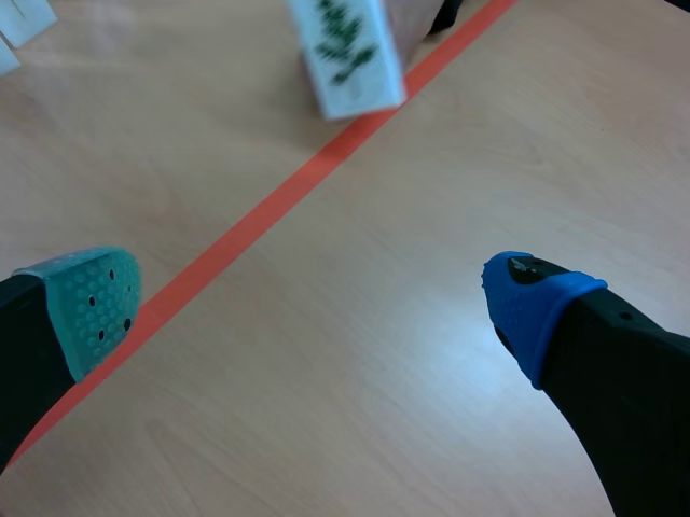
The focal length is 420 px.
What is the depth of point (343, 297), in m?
0.289
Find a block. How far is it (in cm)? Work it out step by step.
Pixel: (347, 53)
Edges: (307, 63), (393, 38)
Span in pixels = √((393 − 307)² + (63 − 38)²) = 90 px
Actual span ≈ 6.2 cm
Distance = focal length × actual span ÷ span in pixels = 420 × 6.2 ÷ 90 = 28.9 cm
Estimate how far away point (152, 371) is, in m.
0.263
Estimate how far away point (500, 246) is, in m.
0.313
